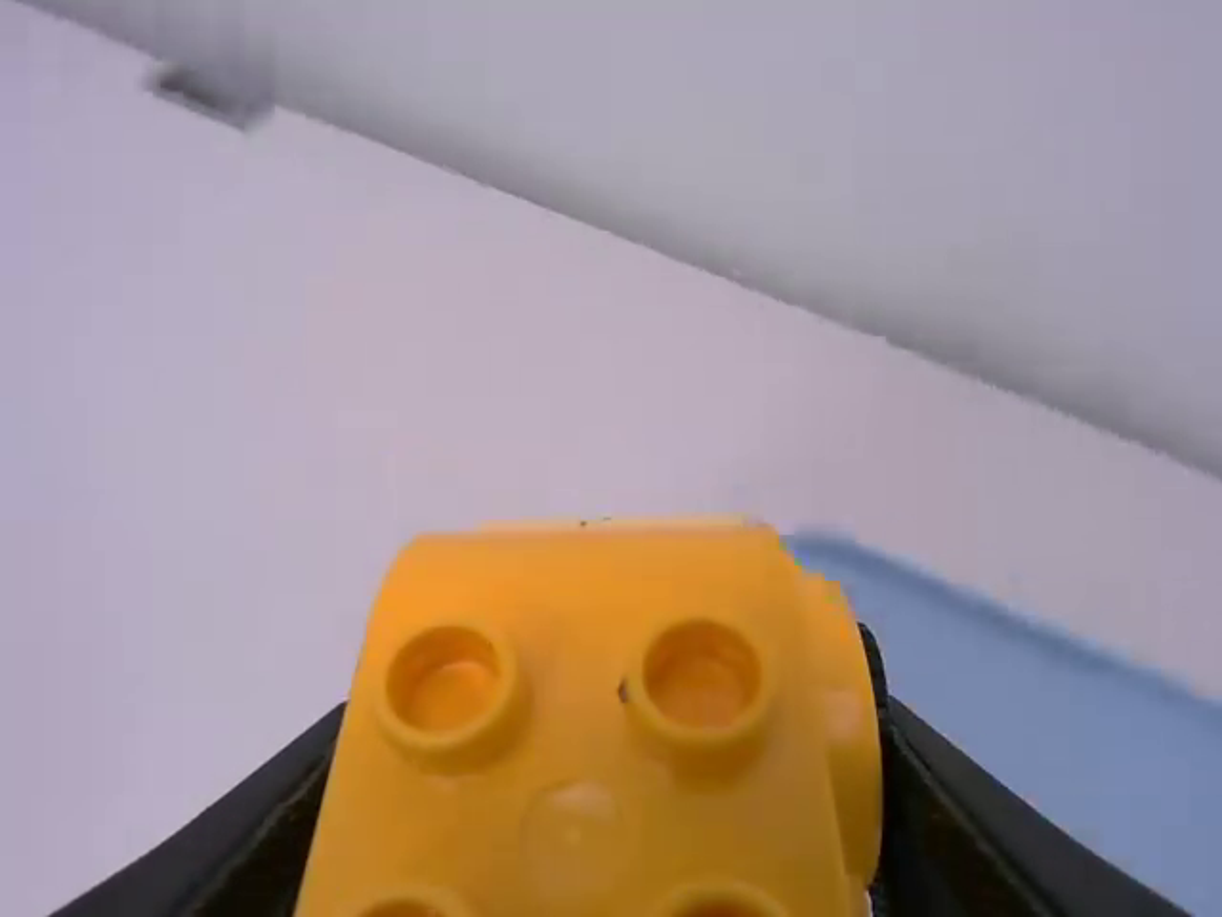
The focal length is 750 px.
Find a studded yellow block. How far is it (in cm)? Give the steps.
Position in the image: (608, 717)
Edges: (344, 718), (873, 718)
Size in the image = 873 - 344 = 529 px
Actual size ~ 5.1 cm
Distance = focal length * actual size / size in the image = 750 * 5.1 / 529 = 7.2 cm
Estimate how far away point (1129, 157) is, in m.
0.322
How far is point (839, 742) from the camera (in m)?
0.073
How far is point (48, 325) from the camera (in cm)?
31.0
